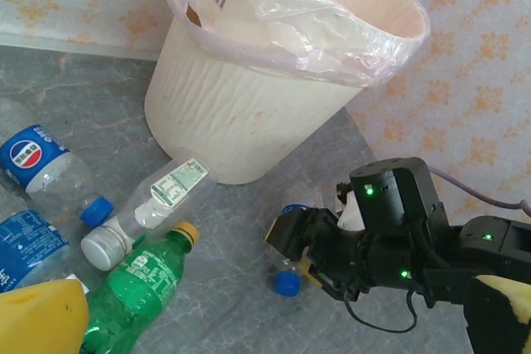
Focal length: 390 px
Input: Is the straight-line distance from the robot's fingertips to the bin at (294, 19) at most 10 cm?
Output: no
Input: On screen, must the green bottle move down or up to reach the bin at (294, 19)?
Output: up
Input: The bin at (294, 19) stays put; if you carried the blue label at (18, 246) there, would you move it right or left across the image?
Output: right
